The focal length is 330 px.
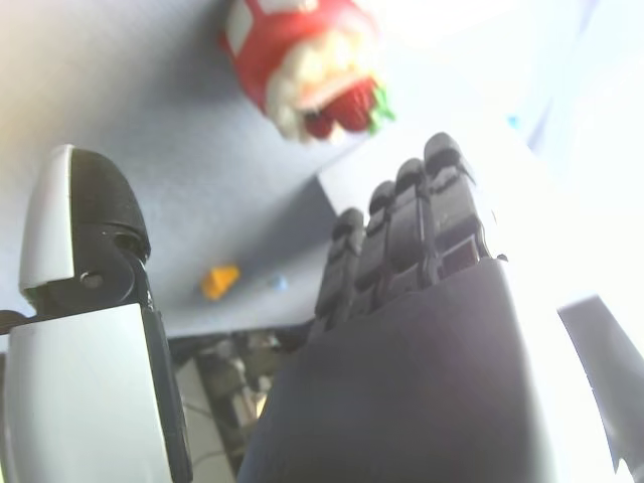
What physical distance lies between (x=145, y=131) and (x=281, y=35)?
97 mm

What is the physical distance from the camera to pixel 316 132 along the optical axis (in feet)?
0.496

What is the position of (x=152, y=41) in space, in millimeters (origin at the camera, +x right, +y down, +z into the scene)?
(-81, -91, 138)

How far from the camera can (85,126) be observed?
0.156 m

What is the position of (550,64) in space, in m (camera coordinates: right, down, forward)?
(0.190, -0.177, 0.301)

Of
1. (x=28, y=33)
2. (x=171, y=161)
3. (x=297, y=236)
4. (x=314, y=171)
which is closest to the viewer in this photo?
(x=28, y=33)

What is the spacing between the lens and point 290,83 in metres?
0.128

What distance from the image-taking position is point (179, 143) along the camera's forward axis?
0.628 ft

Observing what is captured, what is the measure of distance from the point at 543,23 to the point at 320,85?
22.7 cm

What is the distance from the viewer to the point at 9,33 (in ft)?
0.370

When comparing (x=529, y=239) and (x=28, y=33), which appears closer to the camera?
(x=28, y=33)

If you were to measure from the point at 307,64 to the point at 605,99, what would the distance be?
0.326 meters

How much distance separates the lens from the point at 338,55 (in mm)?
126

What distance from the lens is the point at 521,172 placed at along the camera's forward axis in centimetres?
22.8

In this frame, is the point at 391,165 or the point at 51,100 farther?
the point at 391,165

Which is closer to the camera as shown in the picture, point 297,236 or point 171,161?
point 171,161

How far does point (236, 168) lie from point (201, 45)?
0.091 meters

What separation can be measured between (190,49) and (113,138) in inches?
2.48

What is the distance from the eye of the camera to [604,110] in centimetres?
31.5

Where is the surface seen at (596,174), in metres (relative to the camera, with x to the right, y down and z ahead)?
(0.297, -0.098, 0.388)

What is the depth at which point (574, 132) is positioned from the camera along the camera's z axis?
0.372 m

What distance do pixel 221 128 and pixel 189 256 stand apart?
15.8 centimetres

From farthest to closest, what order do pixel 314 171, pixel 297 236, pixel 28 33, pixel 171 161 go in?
pixel 297 236, pixel 314 171, pixel 171 161, pixel 28 33
